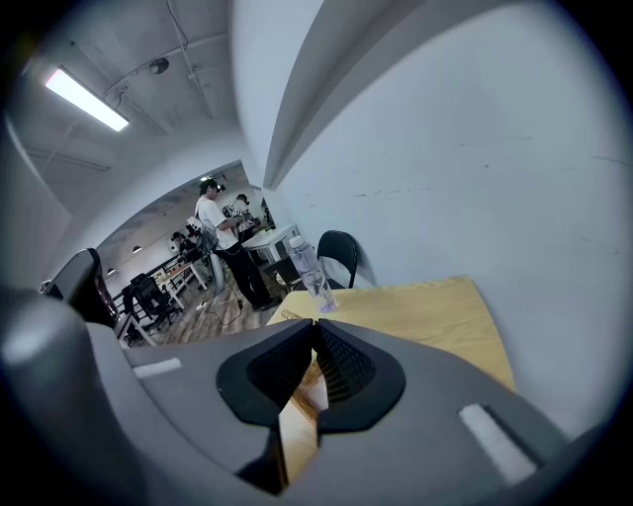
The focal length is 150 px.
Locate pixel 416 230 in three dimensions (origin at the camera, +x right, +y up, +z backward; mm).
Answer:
(312, 55, -417)

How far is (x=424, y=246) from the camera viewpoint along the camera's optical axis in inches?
16.20

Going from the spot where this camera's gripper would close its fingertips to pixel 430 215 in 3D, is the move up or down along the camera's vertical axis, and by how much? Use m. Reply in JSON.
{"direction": "up", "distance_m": 0.143}

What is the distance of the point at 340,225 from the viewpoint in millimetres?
863

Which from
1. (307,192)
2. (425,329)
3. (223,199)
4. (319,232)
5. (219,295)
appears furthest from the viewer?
(223,199)

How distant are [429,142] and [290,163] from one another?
3.603 feet

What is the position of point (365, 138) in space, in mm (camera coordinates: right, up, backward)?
(160, 365, -419)

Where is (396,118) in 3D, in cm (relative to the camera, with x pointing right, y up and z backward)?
(20.8, 34.4, -29.2)

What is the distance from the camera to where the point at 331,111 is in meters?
0.466

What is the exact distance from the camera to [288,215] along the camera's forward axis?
215.7cm

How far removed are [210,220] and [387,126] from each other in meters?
1.533

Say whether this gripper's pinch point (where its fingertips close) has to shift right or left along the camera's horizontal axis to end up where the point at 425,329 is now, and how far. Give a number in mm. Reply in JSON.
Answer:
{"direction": "right", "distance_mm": 235}

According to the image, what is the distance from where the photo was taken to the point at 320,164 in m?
0.738

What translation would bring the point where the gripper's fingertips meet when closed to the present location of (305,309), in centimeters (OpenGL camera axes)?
(-3.2, -14.4, -35.0)

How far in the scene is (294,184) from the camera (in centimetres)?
128.8

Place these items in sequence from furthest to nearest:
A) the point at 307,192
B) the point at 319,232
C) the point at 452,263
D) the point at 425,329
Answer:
the point at 319,232 > the point at 307,192 > the point at 452,263 > the point at 425,329

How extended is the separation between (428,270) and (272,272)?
3.514 ft

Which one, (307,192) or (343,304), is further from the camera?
(307,192)

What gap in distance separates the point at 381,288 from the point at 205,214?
5.136ft

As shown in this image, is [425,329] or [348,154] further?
[348,154]

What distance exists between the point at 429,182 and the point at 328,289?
0.394 meters

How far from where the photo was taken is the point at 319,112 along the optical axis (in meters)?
0.520

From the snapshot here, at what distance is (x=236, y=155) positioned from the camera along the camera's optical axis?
83.24 inches

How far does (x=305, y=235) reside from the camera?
1764mm

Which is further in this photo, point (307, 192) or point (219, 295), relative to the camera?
point (219, 295)

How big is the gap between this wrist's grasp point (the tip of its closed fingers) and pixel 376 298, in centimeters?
34.4

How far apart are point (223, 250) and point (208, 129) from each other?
230.8 cm
